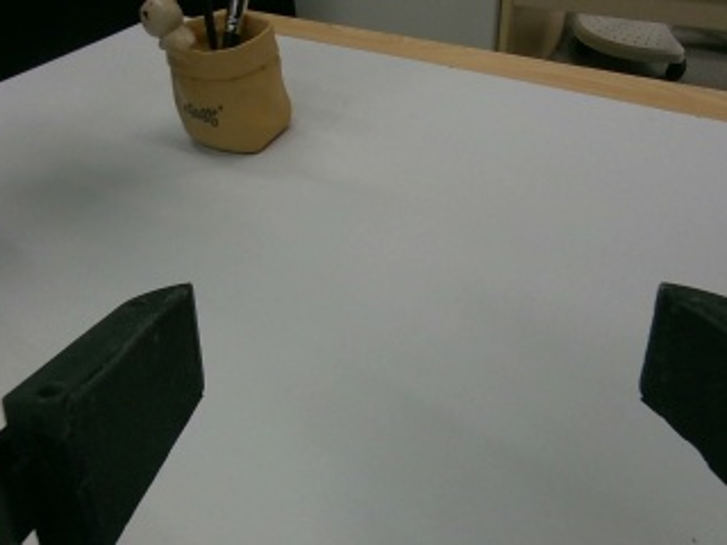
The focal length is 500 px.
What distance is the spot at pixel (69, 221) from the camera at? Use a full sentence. Along the camera's viewing axis, the spot at pixel (69, 221) is 32.9 centimeters out.
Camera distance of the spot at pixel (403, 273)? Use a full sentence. The picture puts the spot at pixel (403, 273) at a depth of 26.7 centimeters.
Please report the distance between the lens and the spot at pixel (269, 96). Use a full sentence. The picture puts the spot at pixel (269, 96) at a depth of 35.1 centimeters.
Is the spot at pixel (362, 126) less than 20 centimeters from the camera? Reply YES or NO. NO
